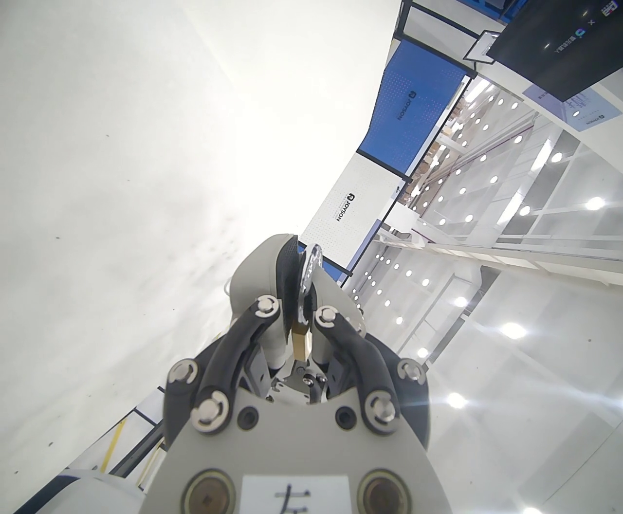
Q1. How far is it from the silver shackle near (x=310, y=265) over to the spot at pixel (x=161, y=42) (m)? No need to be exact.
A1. 0.11m

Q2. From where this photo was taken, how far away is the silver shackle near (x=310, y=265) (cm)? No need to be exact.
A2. 12cm

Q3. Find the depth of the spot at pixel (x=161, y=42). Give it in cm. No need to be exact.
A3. 8cm

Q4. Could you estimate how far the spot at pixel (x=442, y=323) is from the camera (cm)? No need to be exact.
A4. 469cm

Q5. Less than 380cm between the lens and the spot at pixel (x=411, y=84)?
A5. yes

